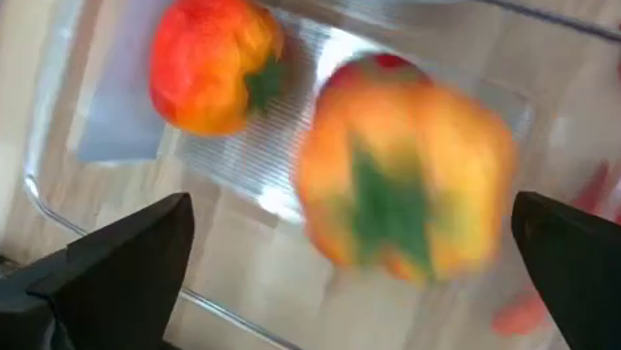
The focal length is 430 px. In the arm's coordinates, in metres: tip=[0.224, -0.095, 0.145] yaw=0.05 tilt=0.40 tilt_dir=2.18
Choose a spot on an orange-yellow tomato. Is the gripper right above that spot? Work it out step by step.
Orange-yellow tomato: at (408, 153)
Where the gripper would land: (368, 196)
Error right in the image ≈ 0.014 m
Error up in the image ≈ 0.014 m
Image right, in the arm's axes = (cos(yaw), sin(yaw)) = (cos(0.05), sin(0.05)) = (0.999, 0.050)
Image up, in the arm's axes = (-sin(yaw), cos(yaw)) = (-0.050, 0.999)
Move = error right × image right + error up × image up = 0.014 × (0.999, 0.050) + 0.014 × (-0.050, 0.999) = (0.013, 0.015) m
Goal = tip + move = (0.224, -0.095) + (0.013, 0.015) = (0.237, -0.080) m
Length of the move = √(0.013² + 0.015²) = 0.01985 m
Lined up (within 0.02 m)? 0.01985 < 0.02, so yes
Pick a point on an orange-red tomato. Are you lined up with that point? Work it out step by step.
Orange-red tomato: at (217, 64)
Where the gripper would land: (368, 196)
Error right in the image ≈ -0.078 m
Error up in the image ≈ 0.055 m
Image right, in the arm's axes = (cos(yaw), sin(yaw)) = (cos(0.05), sin(0.05)) = (0.999, 0.050)
Image up, in the arm's axes = (-sin(yaw), cos(yaw)) = (-0.050, 0.999)
Move = error right × image right + error up × image up = -0.078 × (0.999, 0.050) + 0.055 × (-0.050, 0.999) = (-0.081, 0.051) m
Goal = tip + move = (0.224, -0.095) + (-0.081, 0.051) = (0.143, -0.044) m
Length of the move = √((-0.081)² + 0.051²) = 0.096 m
Lined up (within 0.02 m)? 0.096 ≥ 0.02, so no
